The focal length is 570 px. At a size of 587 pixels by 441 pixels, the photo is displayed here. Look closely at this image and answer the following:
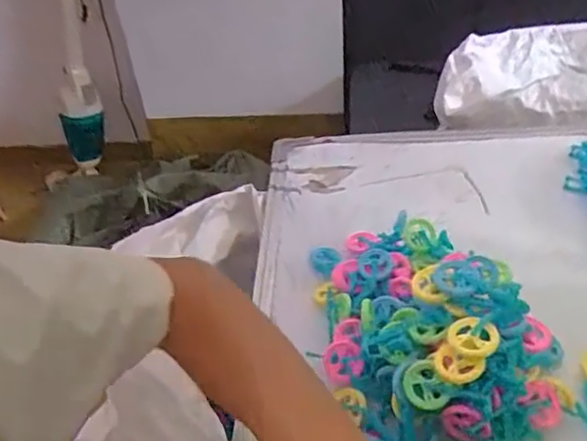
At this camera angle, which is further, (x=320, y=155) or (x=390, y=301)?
(x=320, y=155)

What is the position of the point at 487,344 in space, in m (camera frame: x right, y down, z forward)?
(0.116, 0.074, 0.342)

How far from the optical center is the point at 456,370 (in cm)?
34.6

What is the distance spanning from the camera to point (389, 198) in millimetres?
629

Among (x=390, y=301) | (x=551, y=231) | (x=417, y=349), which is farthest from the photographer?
(x=551, y=231)

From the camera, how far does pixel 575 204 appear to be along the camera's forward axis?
58.1 cm

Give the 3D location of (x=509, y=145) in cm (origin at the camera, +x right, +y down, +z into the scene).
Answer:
(25.5, -8.9, 67.6)

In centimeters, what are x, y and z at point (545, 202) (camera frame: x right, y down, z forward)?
(26.1, -1.8, 59.5)

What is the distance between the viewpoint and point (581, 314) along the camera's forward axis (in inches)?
19.11

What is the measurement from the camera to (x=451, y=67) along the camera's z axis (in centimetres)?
85.8

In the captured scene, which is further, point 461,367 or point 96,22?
point 96,22

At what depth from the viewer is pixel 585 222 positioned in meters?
0.56

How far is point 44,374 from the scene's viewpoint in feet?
0.95

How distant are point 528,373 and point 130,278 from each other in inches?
10.02

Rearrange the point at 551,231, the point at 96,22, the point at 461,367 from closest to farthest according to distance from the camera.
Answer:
the point at 461,367 → the point at 551,231 → the point at 96,22

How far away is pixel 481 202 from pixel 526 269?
0.343 ft

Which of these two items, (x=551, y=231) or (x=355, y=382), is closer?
(x=355, y=382)

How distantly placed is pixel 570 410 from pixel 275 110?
1275mm

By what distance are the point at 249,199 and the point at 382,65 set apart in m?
0.76

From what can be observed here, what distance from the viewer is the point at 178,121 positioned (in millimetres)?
1490

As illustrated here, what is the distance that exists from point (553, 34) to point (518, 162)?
380mm

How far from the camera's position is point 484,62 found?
895 mm

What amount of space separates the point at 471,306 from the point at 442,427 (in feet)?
0.26
